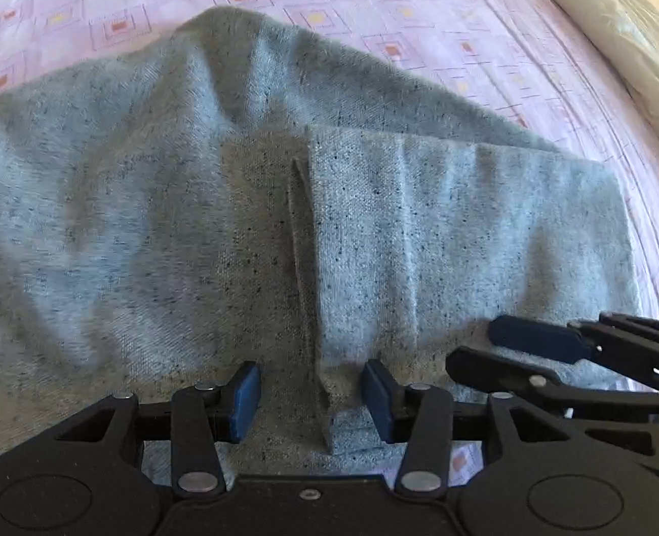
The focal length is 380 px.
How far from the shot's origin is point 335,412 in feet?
0.454

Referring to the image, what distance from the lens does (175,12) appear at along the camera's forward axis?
0.637ft

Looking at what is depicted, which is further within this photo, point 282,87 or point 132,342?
point 282,87

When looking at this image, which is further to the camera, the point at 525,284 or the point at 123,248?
the point at 525,284

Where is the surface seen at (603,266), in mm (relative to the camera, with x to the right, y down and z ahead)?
(183, -3, 207)

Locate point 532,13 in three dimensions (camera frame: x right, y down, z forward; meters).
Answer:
(0.266, -0.329, 0.357)

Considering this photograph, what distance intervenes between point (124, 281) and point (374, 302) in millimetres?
102

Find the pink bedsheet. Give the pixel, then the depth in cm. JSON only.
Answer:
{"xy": [358, 18], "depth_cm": 23.8}

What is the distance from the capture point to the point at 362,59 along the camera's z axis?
7.61 inches

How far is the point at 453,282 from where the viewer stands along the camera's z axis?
17.4 cm

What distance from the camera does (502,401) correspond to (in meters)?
0.088

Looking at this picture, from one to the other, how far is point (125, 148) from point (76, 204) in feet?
0.108

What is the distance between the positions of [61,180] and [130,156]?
0.037m

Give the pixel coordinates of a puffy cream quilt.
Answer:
(632, 54)

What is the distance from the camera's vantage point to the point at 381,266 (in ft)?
0.519

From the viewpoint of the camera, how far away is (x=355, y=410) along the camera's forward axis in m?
0.139

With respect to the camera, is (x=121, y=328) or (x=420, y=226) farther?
(x=420, y=226)

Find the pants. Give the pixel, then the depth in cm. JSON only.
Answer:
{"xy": [155, 235], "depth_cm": 14.6}

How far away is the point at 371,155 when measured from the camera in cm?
16.4

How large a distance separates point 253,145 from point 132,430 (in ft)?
0.407
